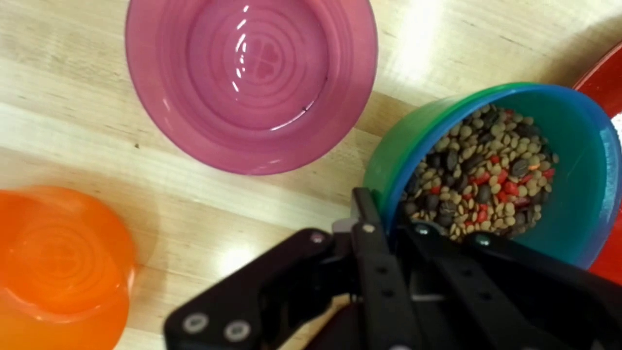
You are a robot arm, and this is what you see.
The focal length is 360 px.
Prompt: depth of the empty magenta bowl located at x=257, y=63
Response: It's roughly 21.6 cm from the lens.

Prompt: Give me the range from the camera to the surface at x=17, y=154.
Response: Maybe 22.0 cm.

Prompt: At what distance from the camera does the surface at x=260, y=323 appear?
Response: 8.5 cm, roughly.

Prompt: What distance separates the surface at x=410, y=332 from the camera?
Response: Approximately 7.3 cm.

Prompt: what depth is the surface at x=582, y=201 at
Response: Close to 18.6 cm.

